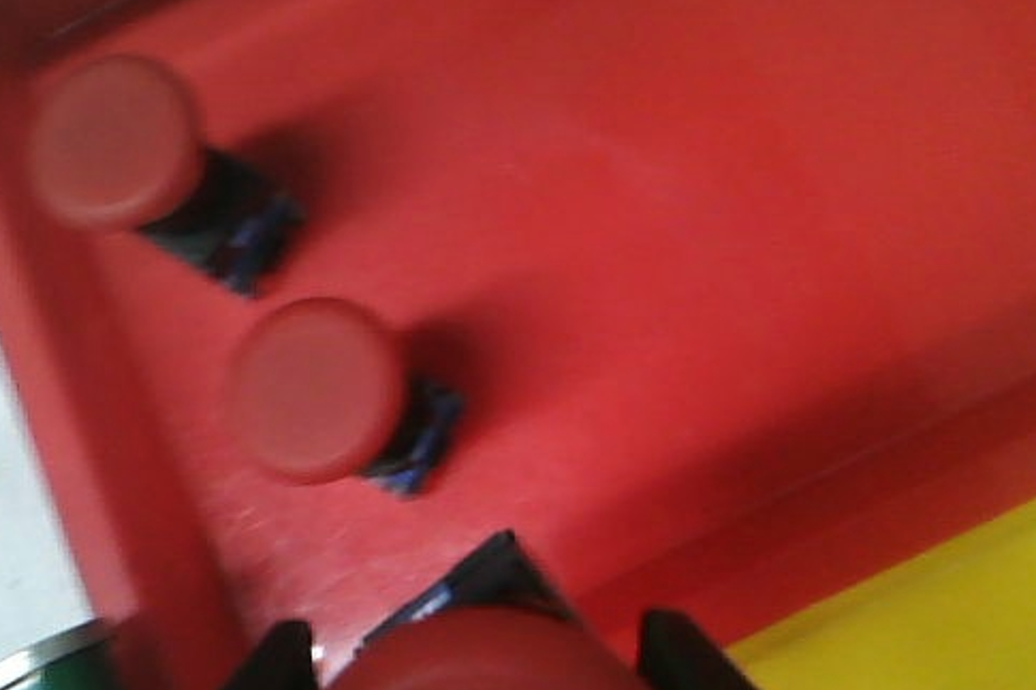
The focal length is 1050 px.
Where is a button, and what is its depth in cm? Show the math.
Location: (118, 152)
Edge pixels: (30, 164), (198, 124)
Apparent size = √((198 - 30)² + (164 - 124)²) = 173 px
Physical size ≈ 3.8 cm
Distance = focal length × physical size / apparent size = 1050 × 3.8 / 173 = 23.1 cm
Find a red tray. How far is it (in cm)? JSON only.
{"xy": [767, 223], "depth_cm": 28.0}
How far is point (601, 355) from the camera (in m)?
0.281
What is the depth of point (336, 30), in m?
0.302
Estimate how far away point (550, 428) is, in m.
0.280
